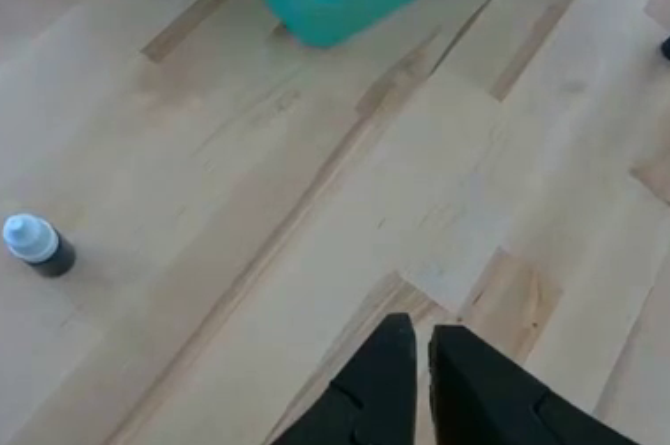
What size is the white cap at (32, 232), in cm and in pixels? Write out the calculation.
Physical size ≈ 1.9 cm
Endpoints: (19, 258), (40, 217)
Size in the image = √((40 − 19)² + (258 − 217)²) = 46 px
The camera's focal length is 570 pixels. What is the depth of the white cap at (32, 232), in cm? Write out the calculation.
Depth = focal length × physical size ÷ size in the image = 570 × 1.9 ÷ 46 = 23.5 cm
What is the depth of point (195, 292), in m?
0.27
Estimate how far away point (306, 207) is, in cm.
29.8
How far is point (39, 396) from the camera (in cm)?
24.6
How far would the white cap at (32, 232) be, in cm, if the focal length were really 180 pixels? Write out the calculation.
Depth = focal length × physical size ÷ size in the image = 180 × 1.9 ÷ 46 = 7.4 cm
